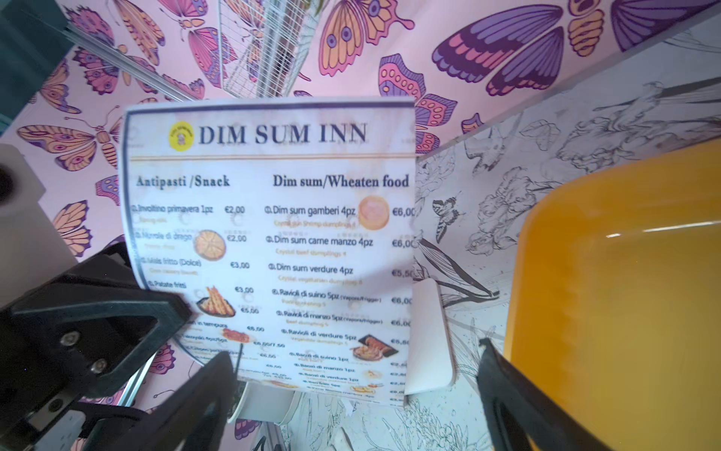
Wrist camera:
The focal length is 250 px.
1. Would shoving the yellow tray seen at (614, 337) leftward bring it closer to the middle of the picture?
Yes.
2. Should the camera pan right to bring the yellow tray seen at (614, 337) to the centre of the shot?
Yes.
